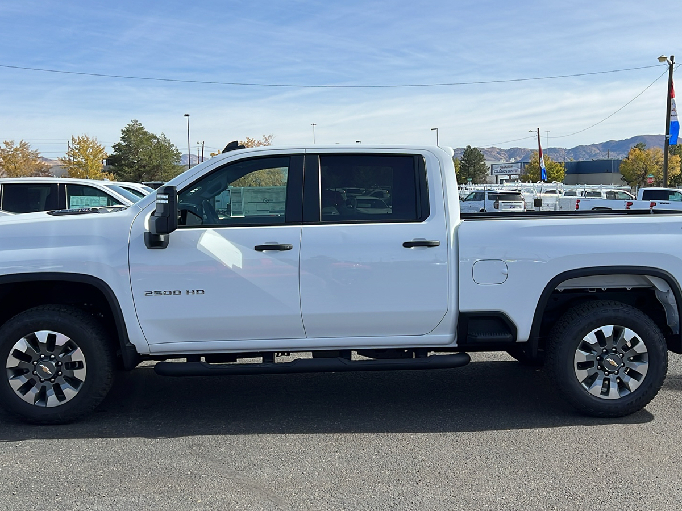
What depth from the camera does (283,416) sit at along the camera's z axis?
16.6ft

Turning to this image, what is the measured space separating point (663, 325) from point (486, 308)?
1557 mm

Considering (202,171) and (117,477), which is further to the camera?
(202,171)

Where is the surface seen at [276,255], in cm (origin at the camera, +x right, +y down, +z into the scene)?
(-44, 0, 467)

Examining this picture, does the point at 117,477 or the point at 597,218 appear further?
the point at 597,218

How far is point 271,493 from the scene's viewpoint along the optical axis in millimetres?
3762

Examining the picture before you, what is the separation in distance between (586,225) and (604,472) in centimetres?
168

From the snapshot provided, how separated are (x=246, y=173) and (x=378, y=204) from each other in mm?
962

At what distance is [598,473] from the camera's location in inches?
157

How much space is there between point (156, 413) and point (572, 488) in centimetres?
299

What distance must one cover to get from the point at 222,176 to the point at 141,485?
83.1 inches

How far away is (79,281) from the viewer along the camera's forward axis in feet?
15.2

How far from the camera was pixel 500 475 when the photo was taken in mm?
3968

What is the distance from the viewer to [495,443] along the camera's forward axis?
176 inches

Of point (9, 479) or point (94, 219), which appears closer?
point (9, 479)

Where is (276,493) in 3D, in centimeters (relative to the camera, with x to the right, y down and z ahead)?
(-35, 131, 377)

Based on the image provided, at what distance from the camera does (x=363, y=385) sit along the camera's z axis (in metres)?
5.88

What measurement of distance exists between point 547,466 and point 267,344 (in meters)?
1.99

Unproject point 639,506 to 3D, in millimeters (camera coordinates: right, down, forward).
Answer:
(1557, 1311, 3565)

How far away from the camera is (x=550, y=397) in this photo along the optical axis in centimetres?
549

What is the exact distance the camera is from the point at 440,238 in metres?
4.73
